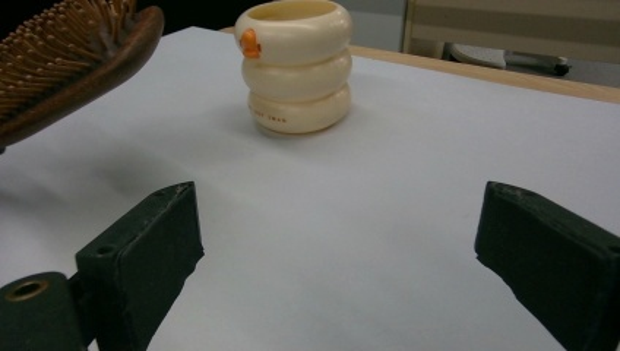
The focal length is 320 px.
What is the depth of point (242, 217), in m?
0.221
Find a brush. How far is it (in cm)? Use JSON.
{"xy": [78, 48], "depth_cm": 17.1}
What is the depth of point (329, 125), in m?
0.296
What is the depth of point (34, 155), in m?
0.301
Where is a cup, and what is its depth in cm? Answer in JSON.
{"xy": [293, 32], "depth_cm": 23.8}
